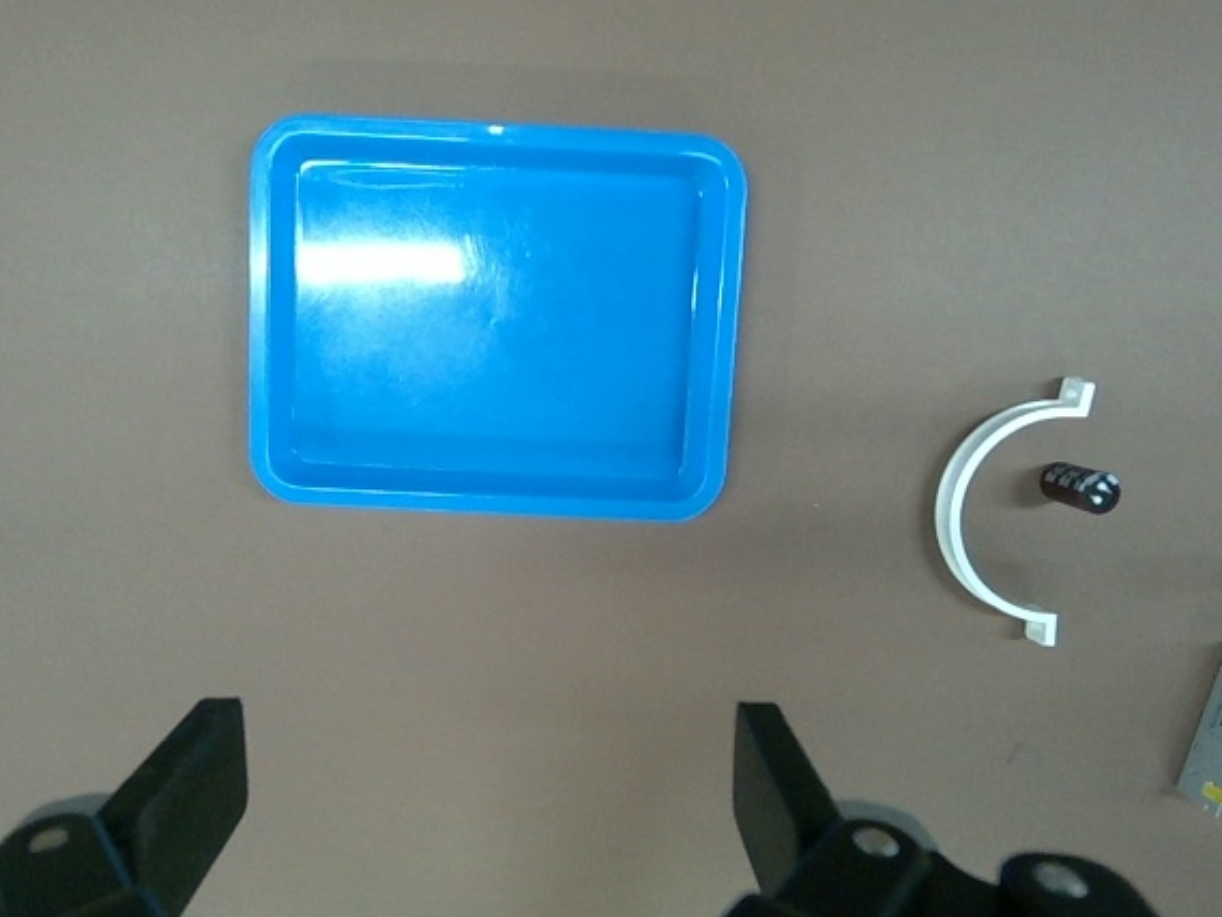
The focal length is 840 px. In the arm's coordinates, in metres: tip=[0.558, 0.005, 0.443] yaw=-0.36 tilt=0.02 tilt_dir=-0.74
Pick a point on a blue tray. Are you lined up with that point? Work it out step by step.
Blue tray: at (492, 490)
Spot straight below the gripper: (518, 461)
Gap right in the picture ≈ -0.018 m
Gap up in the picture ≈ -0.017 m
Picture right, in the arm's axes = (cos(yaw), sin(yaw)) = (cos(-0.36), sin(-0.36)) = (0.936, -0.352)
Picture up, in the arm's axes = (-sin(yaw), cos(yaw)) = (0.352, 0.936)
Move = gap right · picture right + gap up · picture up = -0.018 · (0.936, -0.352) + (-0.017) · (0.352, 0.936) = (-0.023, -0.010) m
New position = tip + move = (0.558, 0.005) + (-0.023, -0.010) = (0.535, -0.005) m
Length of the move = √((-0.023)² + (-0.010)²) = 0.025 m
Lined up (within 0.02 m)? 0.025 ≥ 0.02, so no
